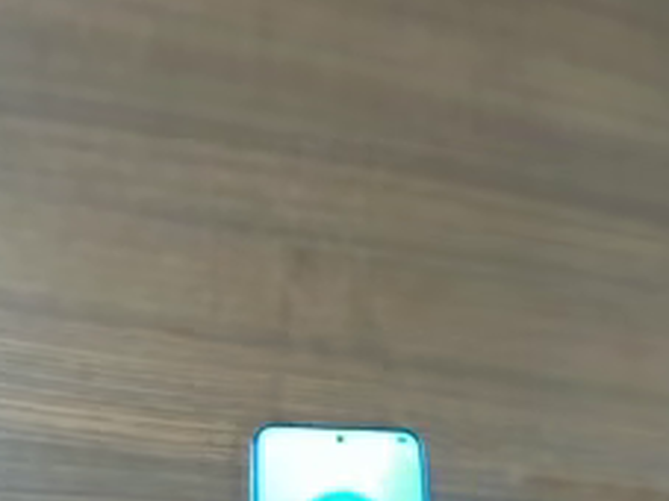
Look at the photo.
[request] Please report the distance between the lens and point (166, 104). In meters, please. Digits only.
[reply] 0.435
[request] Work out how far point (534, 313) is from the camera's viewpoint. In meters, please. Digits only.
[reply] 0.438
[request] For the log: distance between point (464, 419) and point (422, 366), in meters? Digits only.
[reply] 0.029
[request] How far away from the viewer does point (464, 419) sit, in meters? Digits only.
[reply] 0.402
[request] Which one is less deep in the scene, point (249, 446) or point (310, 7)?
[reply] point (249, 446)
[request] How far is point (590, 428) from me, looking through this camera, in meters? Digits only.
[reply] 0.417
[request] What's the depth of point (422, 366) in this frame, in meters? Digits only.
[reply] 0.408
[request] If you measured straight from point (590, 428) to point (249, 446) with a ruler, what would you get, in meters? Digits only.
[reply] 0.154
